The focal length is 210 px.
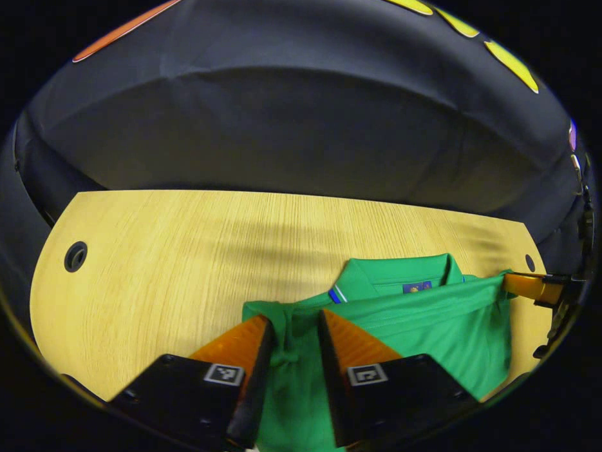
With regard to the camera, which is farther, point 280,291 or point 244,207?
point 244,207

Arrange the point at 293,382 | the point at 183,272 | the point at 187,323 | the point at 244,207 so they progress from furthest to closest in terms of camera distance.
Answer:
1. the point at 244,207
2. the point at 183,272
3. the point at 187,323
4. the point at 293,382

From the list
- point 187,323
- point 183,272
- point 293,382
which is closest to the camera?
point 293,382

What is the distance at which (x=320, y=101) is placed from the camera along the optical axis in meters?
0.16

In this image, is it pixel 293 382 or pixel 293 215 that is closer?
pixel 293 382

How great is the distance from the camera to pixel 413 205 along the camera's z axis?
0.28 meters

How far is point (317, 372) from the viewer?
123 millimetres

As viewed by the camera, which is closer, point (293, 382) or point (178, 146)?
point (293, 382)

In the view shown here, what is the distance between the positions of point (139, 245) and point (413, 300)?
306 millimetres

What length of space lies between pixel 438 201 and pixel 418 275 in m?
0.15

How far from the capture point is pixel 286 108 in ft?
0.54

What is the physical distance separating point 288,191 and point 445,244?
0.755 ft

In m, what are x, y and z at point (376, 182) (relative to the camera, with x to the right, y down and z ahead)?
(0.094, -0.063, 0.241)

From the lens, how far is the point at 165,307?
14.8cm

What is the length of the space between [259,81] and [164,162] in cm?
15.9

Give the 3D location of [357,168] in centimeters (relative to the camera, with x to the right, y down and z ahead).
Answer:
(6.5, -7.6, 22.4)

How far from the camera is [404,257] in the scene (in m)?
0.22

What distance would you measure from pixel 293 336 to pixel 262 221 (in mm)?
144

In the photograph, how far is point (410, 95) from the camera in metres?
0.14

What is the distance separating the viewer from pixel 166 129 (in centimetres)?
16.8

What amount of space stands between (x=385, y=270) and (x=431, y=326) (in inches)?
3.36

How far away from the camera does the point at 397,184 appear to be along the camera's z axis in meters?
0.24

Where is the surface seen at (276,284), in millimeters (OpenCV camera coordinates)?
(-23, 61, 183)
